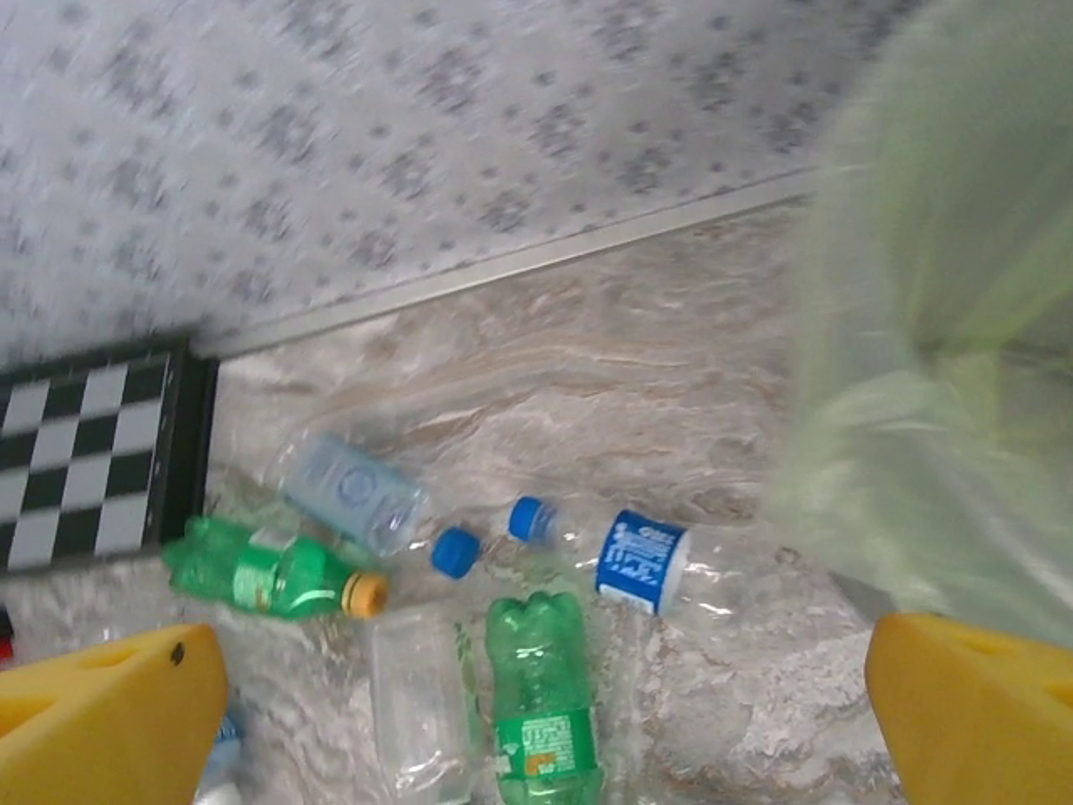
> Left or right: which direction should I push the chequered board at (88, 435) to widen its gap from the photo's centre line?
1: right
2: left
2
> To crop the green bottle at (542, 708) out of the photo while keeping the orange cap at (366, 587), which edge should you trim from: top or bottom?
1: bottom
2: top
1
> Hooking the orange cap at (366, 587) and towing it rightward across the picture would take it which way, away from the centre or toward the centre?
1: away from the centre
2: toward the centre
2
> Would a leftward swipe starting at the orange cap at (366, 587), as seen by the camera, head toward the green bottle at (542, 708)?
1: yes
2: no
2
